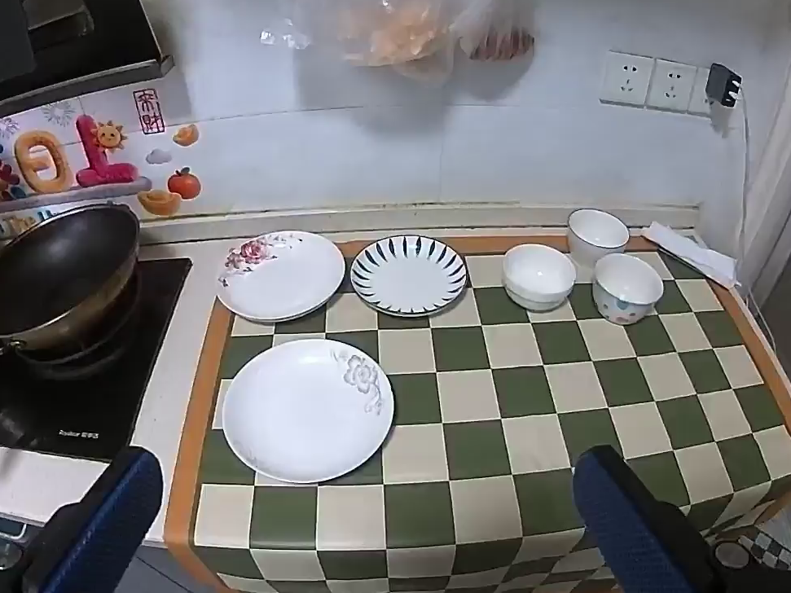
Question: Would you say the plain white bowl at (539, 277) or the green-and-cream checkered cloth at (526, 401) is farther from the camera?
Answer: the plain white bowl

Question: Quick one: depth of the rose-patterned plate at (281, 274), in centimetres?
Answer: approx. 80.6 centimetres

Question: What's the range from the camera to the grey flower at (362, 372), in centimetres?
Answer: approx. 63.8 centimetres

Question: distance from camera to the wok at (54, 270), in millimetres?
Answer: approx. 723 millimetres

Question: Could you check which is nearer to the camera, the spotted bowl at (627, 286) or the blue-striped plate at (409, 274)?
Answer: the spotted bowl

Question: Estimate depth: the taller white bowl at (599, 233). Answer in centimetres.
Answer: approx. 77.2 centimetres

